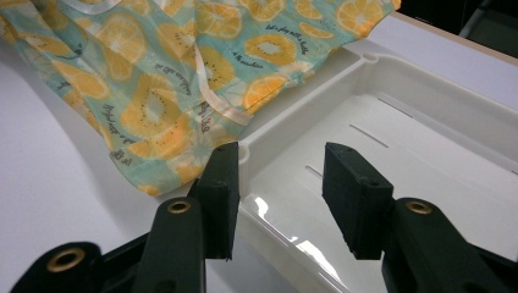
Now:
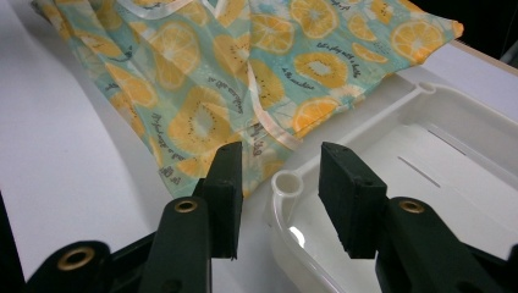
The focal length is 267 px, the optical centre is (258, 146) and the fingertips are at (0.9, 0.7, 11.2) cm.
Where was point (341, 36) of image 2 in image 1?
[288, 17]
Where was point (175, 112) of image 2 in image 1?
[127, 102]
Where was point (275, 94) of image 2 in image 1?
[226, 76]
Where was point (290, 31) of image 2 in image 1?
[237, 16]
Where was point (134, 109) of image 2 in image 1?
[86, 102]
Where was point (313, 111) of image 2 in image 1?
[262, 88]
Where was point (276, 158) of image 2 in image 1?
[226, 133]
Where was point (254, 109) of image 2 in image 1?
[201, 89]
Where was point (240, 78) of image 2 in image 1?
[186, 62]
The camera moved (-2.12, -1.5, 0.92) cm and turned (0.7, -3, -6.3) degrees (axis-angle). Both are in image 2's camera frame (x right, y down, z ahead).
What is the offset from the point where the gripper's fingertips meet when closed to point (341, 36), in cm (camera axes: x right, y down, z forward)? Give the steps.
Match in image 1: (288, 17)
Lens distortion: small
With the camera's turn undone = (288, 17) rotated by (-0.7, 3, 6.3) degrees = (316, 25)
Disparity in x = 316 - 341 = -25 px
Pixels from centre = 316 - 258 = 58 px
Depth = (focal length × move right - pixels from centre × move ahead) / disparity = (267 × (-2.12) - 58 × 0.92) / (-25) = (-566.04 - 53.36) / (-25) = -619.4 / (-25) = 24.8 cm
Right of the camera = (x - centre x) × depth / focal length = (341 - 258) × 24.8 / 267 = 7.7 cm
Down from the camera = (y - centre y) × depth / focal length = (36 - 146) × 24.8 / 267 = -10.2 cm
From the fingertips = (right, down, depth) - fingertips = (7.7, -10.2, 24.8) - (0.9, 0.7, 11.2) = (6.8, -10.9, 13.6) cm
Between the fingers? no
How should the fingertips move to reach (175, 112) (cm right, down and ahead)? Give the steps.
Match in image 1: (127, 102)
Lens distortion: small
With the camera's turn undone = (127, 102) rotated by (-0.7, 3, 6.3) degrees = (149, 93)
Disparity in x = 149 - 175 = -26 px
Pixels from centre = 149 - 258 = -109 px
Depth = (focal length × move right - pixels from centre × move ahead) / disparity = (267 × (-2.12) - (-109) × 0.92) / (-26) = (-566.04 - (-100.28)) / (-26) = -465.76 / (-26) = 17.9 cm
Right of the camera = (x - centre x) × depth / focal length = (175 - 258) × 17.9 / 267 = -5.6 cm
Down from the camera = (y - centre y) × depth / focal length = (112 - 146) × 17.9 / 267 = -2.3 cm
From the fingertips = (right, down, depth) - fingertips = (-5.6, -2.3, 17.9) - (0.9, 0.7, 11.2) = (-6.5, -3.0, 6.7) cm
Between the fingers? no
